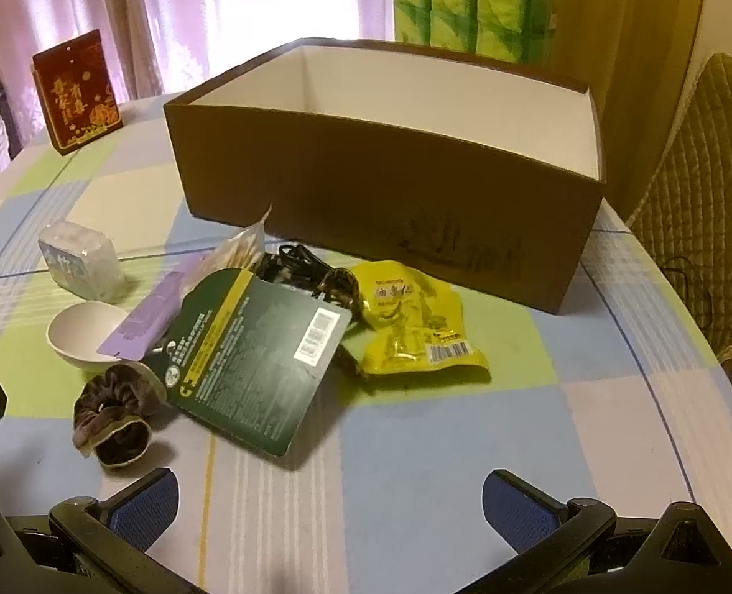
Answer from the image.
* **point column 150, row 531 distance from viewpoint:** 97mm
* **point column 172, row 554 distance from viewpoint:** 199mm
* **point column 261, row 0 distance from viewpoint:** 1262mm
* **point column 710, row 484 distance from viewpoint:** 225mm
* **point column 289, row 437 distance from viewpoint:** 228mm
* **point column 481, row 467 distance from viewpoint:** 242mm
